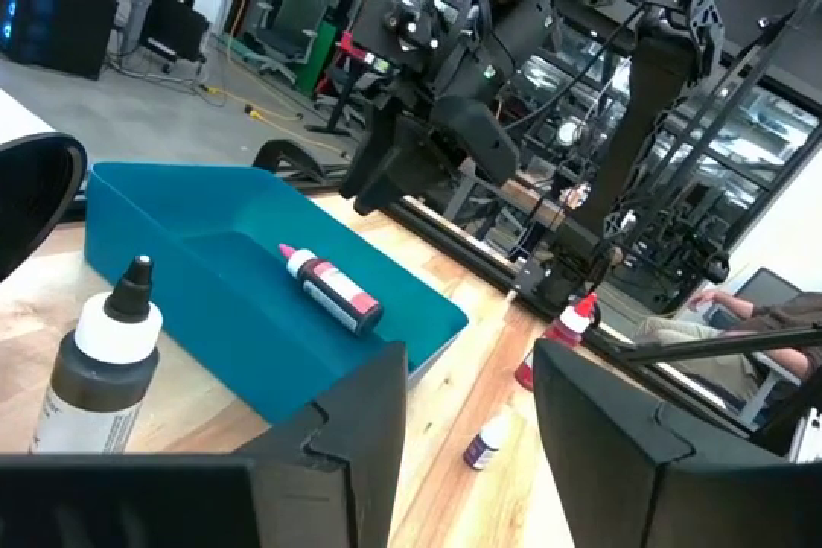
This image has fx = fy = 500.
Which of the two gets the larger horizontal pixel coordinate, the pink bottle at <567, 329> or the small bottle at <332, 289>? the pink bottle
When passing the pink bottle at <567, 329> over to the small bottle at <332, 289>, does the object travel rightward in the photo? no
